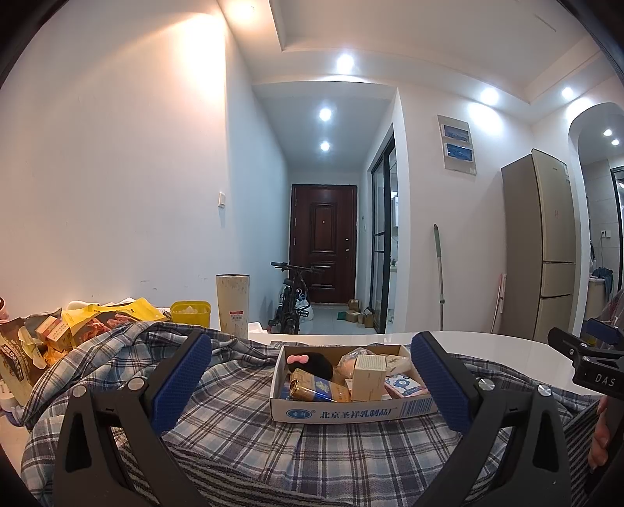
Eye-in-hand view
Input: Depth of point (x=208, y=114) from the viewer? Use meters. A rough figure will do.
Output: 1.1
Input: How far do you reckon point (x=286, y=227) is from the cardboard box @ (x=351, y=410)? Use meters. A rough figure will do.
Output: 3.9
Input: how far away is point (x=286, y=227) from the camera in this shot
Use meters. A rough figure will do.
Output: 4.1
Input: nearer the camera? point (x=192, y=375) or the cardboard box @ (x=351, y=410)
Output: point (x=192, y=375)
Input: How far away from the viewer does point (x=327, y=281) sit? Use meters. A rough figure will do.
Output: 4.3
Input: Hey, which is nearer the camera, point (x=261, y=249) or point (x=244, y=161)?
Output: point (x=244, y=161)
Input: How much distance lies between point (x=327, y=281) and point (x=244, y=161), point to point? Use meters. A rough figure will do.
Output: 2.9
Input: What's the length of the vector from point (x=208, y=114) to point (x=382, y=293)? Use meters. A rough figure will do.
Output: 2.4
